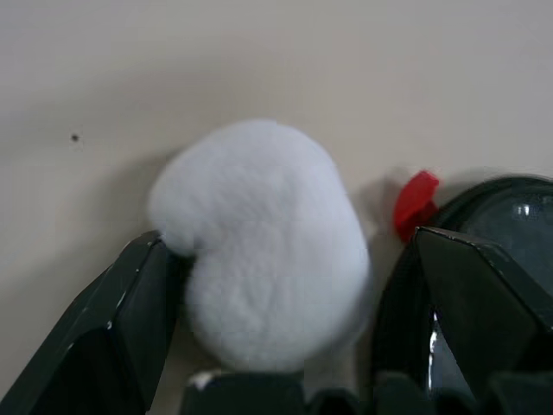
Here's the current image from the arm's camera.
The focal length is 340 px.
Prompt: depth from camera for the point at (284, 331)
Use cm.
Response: 7.5

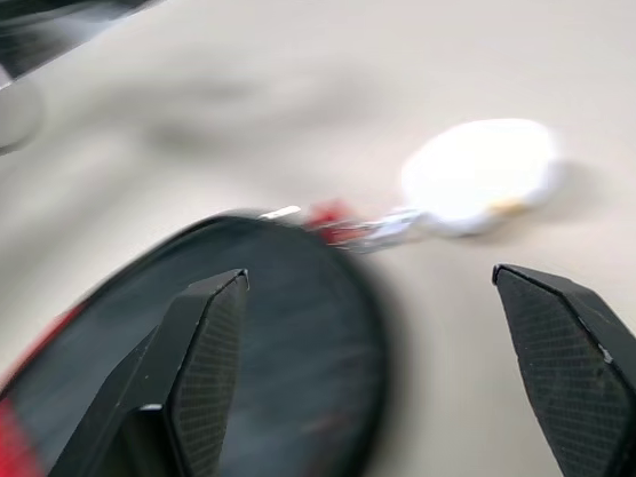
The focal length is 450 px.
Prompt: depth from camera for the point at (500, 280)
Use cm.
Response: 10.4

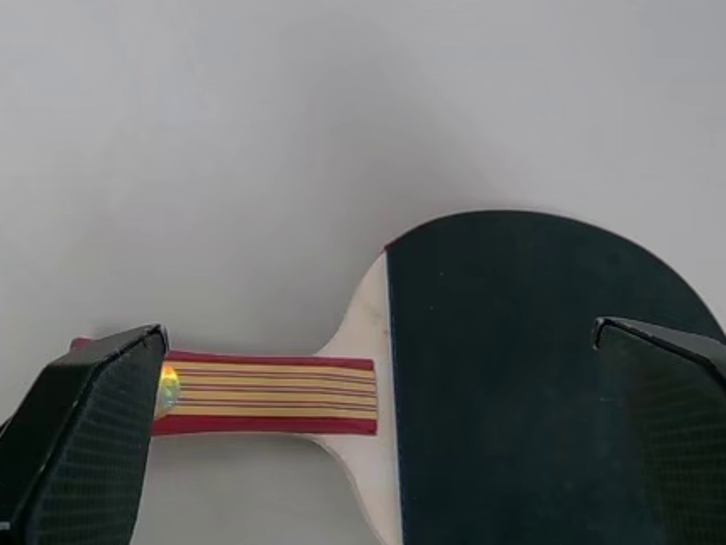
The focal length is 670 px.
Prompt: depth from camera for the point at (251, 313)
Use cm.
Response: 21.2

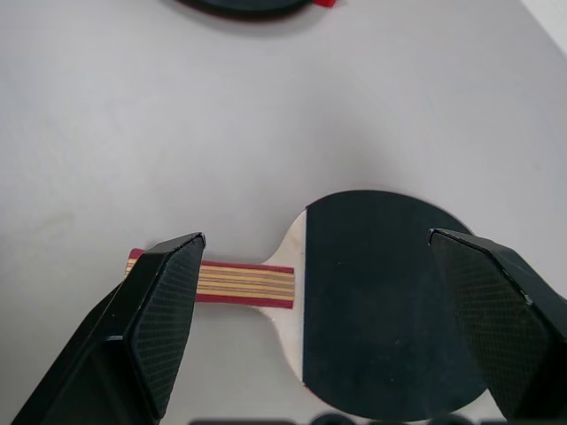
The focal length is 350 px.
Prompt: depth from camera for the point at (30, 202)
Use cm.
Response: 19.7

